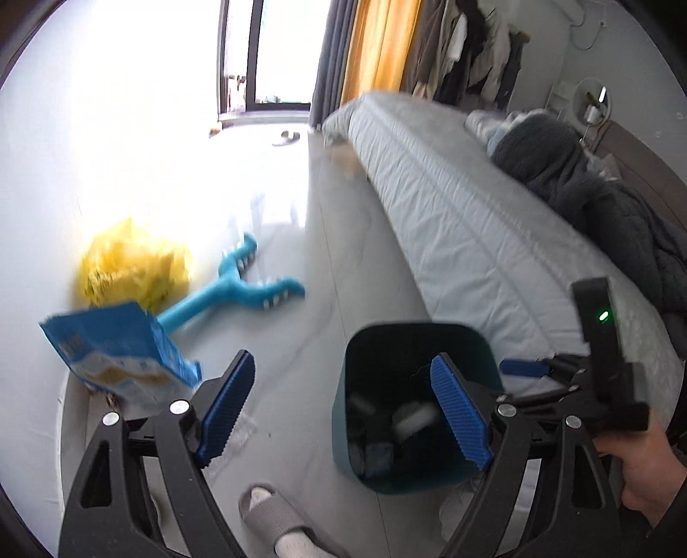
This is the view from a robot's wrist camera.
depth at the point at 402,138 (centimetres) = 61.6
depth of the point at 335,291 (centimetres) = 74.1
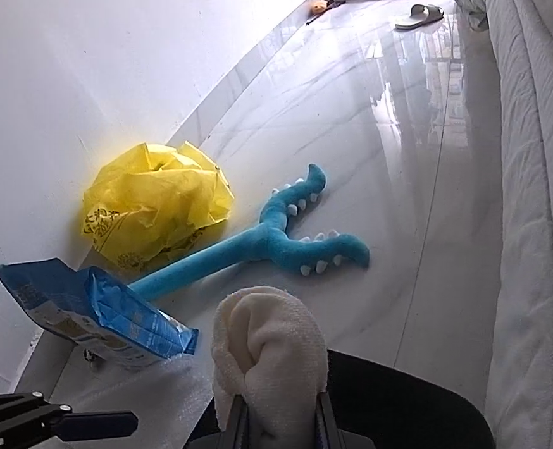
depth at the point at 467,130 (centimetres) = 82.6
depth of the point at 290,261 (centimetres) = 69.0
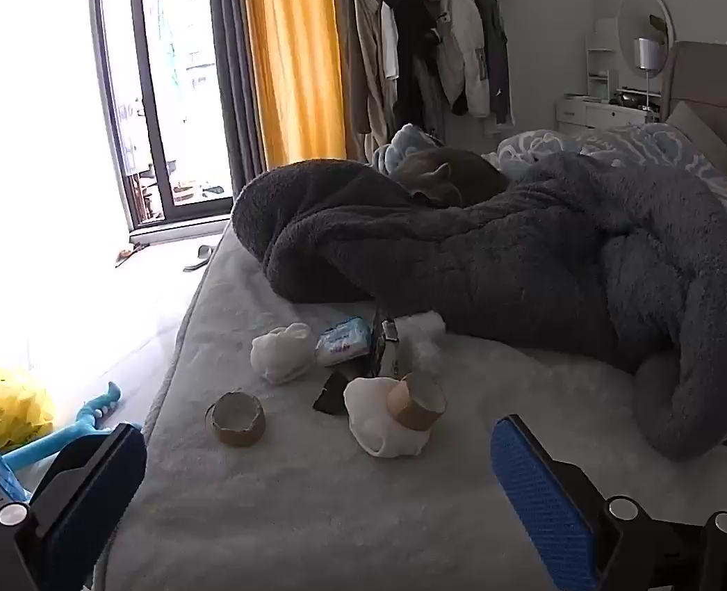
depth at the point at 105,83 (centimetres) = 192.1
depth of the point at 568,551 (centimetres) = 6.7
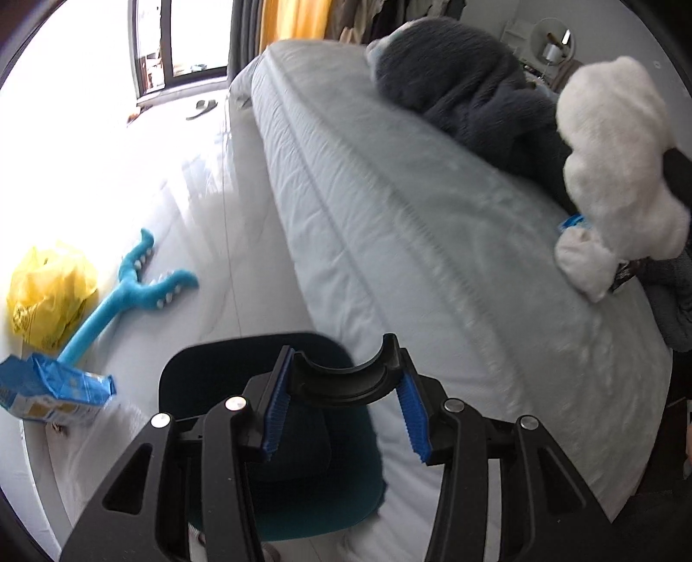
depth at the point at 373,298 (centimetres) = 21.2
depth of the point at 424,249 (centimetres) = 17.6
